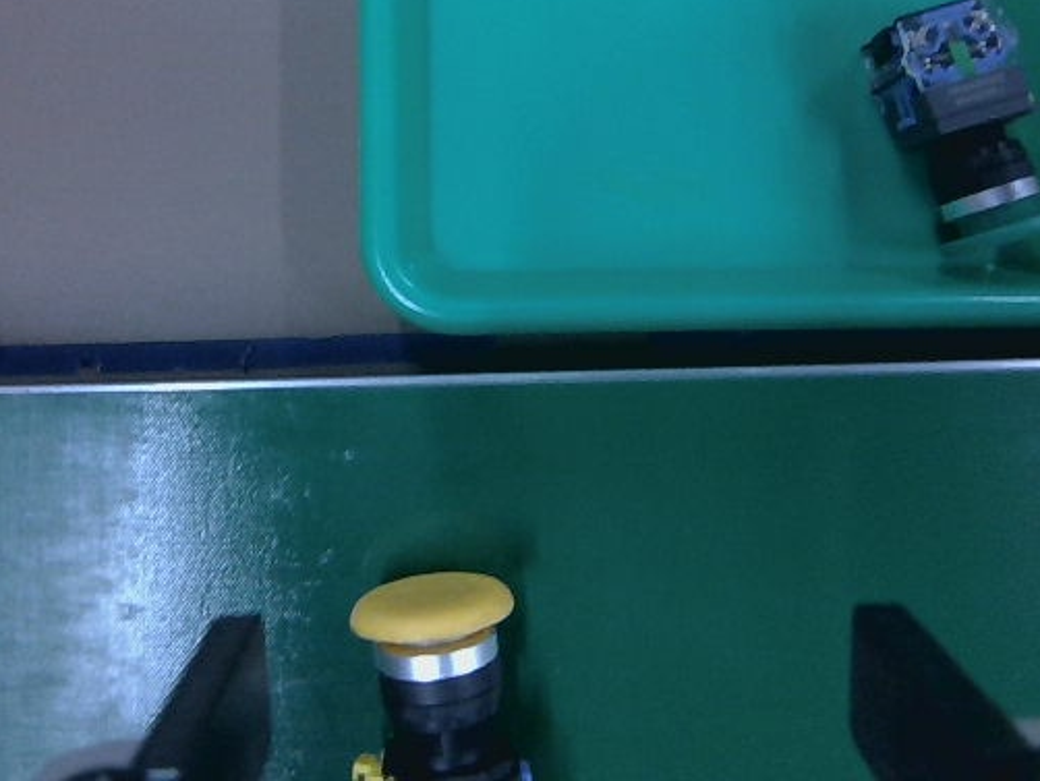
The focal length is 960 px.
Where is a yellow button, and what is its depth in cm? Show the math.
Position in the image: (427, 610)
Edges: (355, 609), (512, 609)
Size in pixels = 512 − 355 = 157 px
Real size ≈ 3.8 cm
Depth = focal length × real size / size in pixels = 960 × 3.8 / 157 = 23.2 cm
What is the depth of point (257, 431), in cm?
24.5
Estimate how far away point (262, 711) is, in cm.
14.2
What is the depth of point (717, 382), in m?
0.25
